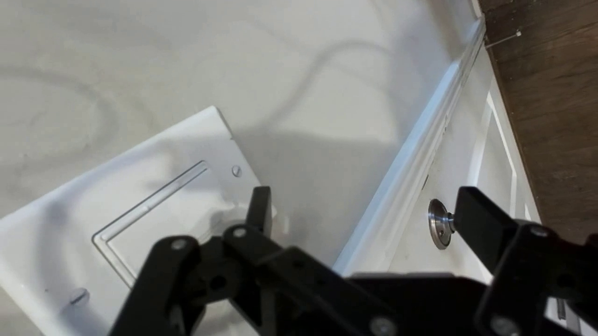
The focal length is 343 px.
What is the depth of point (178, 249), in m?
0.103
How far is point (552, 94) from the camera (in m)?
1.183
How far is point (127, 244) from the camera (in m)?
0.146
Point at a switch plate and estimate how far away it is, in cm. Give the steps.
Position in the image: (139, 196)
Edges: (13, 299), (252, 169)
Span in pixels = √((252 − 13)² + (299 − 169)²) = 272 px
Real span ≈ 12.3 cm
Depth = focal length × real span ÷ span in pixels = 343 × 12.3 ÷ 272 = 15.5 cm
